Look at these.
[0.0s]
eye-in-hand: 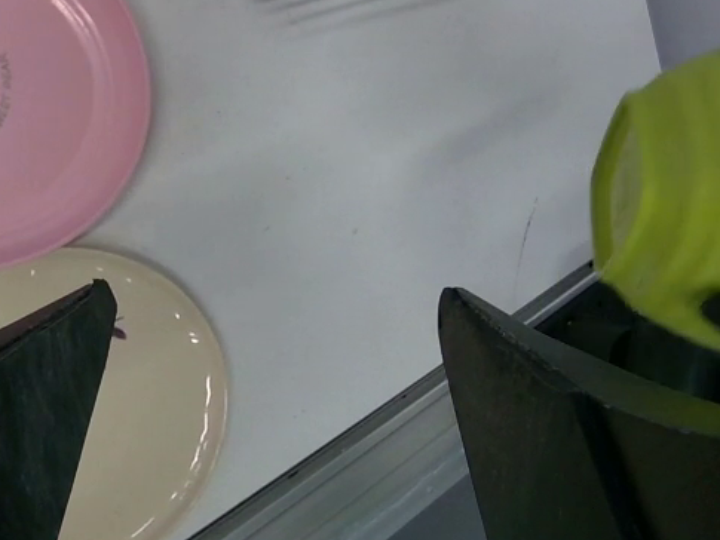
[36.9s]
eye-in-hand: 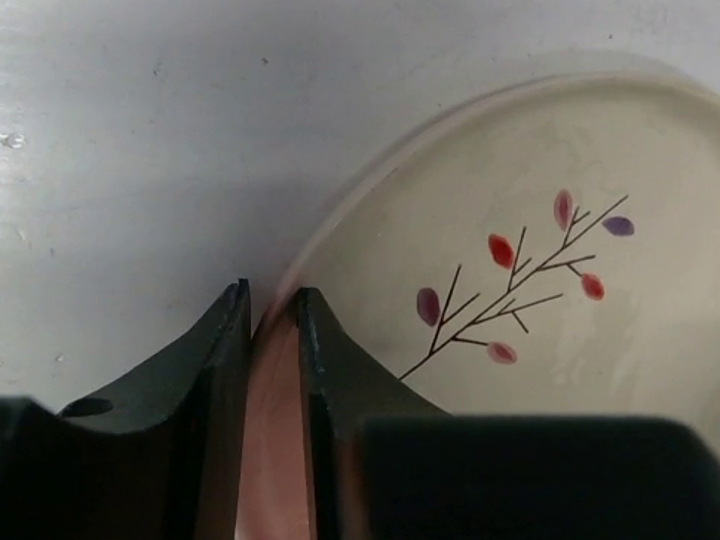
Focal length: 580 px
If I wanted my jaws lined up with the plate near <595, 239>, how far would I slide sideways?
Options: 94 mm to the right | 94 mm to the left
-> 94 mm to the right
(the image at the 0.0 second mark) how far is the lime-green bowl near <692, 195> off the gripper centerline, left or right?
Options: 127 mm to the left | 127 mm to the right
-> 127 mm to the right
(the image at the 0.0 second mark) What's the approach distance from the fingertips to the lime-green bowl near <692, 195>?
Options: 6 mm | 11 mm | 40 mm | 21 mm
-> 40 mm
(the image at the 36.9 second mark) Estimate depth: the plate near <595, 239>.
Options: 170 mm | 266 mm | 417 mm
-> 170 mm
